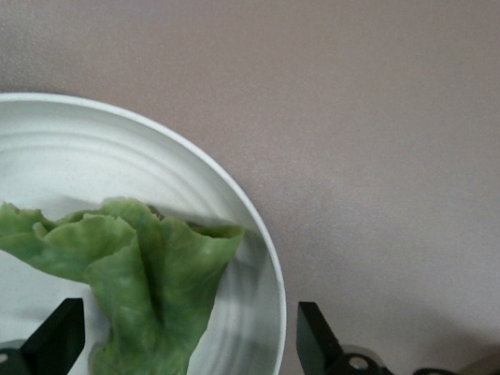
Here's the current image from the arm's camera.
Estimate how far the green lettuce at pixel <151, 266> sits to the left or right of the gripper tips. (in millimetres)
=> 15 mm to the left
